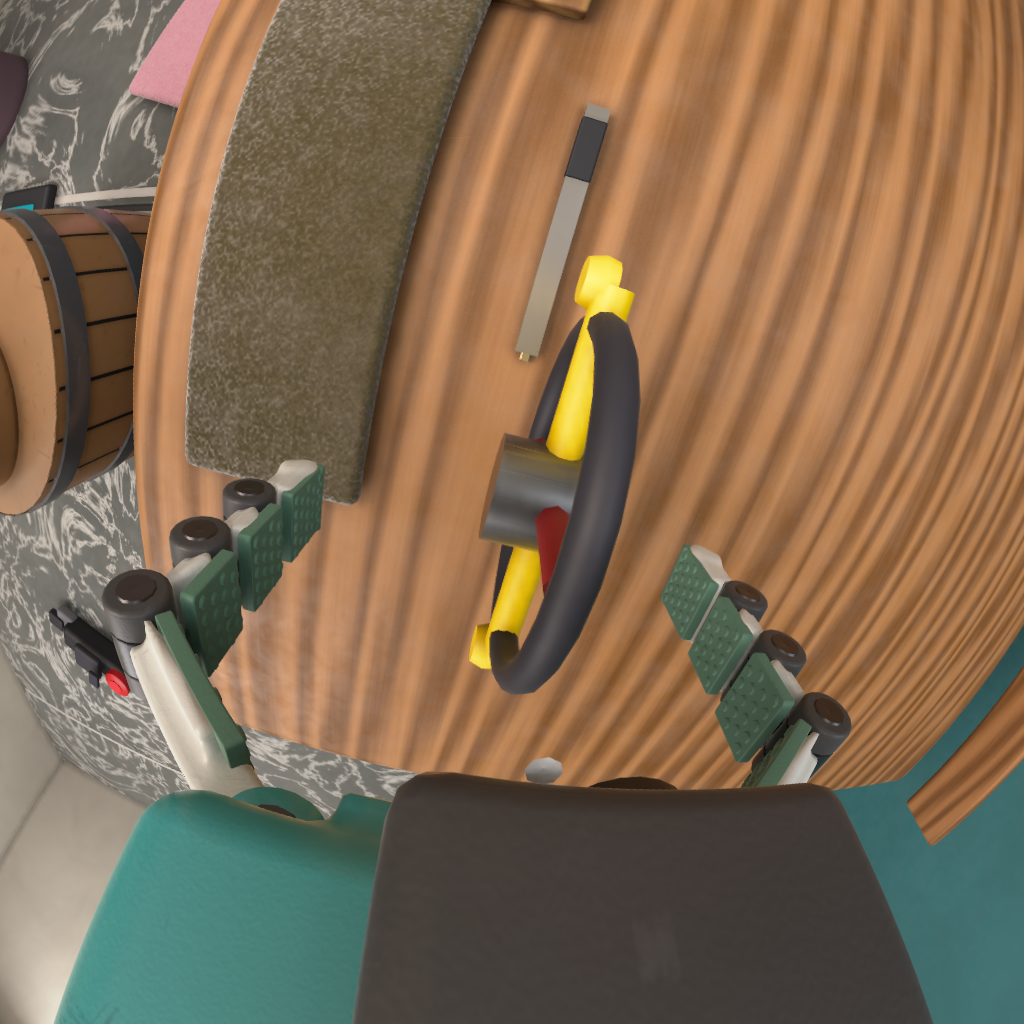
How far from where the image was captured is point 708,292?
0.32 meters

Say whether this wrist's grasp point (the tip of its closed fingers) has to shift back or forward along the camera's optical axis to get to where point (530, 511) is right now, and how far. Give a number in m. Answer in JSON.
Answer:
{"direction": "forward", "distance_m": 0.055}

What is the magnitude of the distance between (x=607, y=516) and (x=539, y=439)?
163mm

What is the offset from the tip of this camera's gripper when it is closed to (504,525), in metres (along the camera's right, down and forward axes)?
(0.000, -0.002, 0.058)

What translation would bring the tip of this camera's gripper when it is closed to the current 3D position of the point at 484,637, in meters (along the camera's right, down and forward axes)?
(-0.013, 0.064, 0.118)

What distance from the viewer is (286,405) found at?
331mm

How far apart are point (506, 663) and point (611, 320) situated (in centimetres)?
14.7

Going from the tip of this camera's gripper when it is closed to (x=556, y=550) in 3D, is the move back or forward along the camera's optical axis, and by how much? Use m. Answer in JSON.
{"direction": "forward", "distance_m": 0.021}

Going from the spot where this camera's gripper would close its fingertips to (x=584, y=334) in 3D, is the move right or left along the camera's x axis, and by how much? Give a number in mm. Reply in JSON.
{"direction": "right", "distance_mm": 34}

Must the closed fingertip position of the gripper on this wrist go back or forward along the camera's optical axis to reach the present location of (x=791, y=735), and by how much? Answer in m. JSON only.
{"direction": "back", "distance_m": 0.072}

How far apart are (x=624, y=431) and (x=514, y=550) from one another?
0.370 feet

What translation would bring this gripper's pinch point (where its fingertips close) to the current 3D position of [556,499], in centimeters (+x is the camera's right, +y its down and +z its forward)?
(2.2, -1.3, 5.5)

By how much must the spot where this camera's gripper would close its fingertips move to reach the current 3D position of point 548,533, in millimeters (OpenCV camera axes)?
(17, 1, 33)

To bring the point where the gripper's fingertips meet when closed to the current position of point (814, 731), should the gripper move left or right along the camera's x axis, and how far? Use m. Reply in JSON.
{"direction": "right", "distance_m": 0.067}

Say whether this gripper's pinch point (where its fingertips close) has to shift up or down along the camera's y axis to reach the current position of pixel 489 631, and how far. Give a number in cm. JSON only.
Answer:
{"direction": "down", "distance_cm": 5.9}

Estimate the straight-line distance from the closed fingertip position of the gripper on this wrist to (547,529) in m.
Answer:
0.04

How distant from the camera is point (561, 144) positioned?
0.27m

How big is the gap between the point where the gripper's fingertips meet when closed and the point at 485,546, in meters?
0.26

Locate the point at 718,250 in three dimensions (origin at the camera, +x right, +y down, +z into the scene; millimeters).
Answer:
(158, -200, 305)

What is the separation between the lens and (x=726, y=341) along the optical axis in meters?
0.34
